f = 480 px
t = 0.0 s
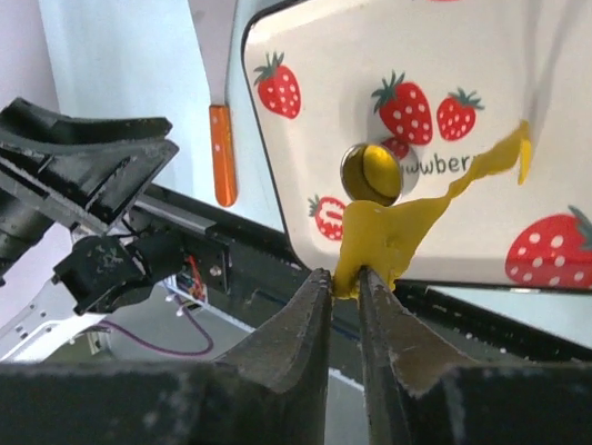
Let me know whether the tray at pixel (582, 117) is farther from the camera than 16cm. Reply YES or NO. YES
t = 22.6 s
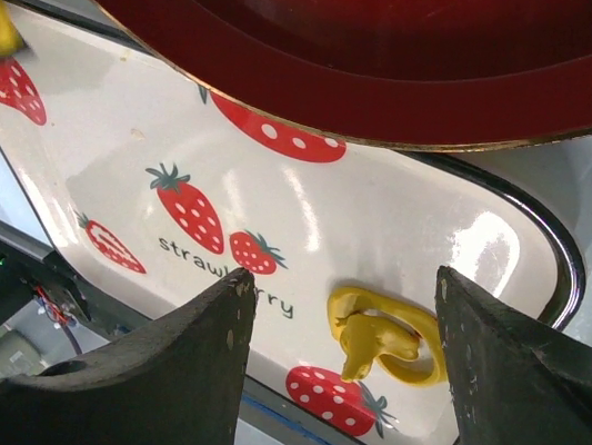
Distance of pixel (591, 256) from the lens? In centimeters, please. 15.7
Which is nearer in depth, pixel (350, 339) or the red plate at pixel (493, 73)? red plate at pixel (493, 73)
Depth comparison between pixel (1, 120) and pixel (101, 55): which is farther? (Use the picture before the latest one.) pixel (101, 55)
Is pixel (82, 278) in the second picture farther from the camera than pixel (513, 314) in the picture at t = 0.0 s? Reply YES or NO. YES
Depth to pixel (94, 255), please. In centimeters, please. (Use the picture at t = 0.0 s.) 57.8
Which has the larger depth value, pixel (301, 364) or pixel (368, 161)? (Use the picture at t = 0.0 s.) pixel (368, 161)
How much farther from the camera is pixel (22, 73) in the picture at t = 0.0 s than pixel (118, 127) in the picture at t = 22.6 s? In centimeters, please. 48.1
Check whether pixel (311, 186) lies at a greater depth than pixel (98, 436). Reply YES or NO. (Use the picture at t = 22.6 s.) YES
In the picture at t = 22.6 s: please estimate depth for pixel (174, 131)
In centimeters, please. 24.5
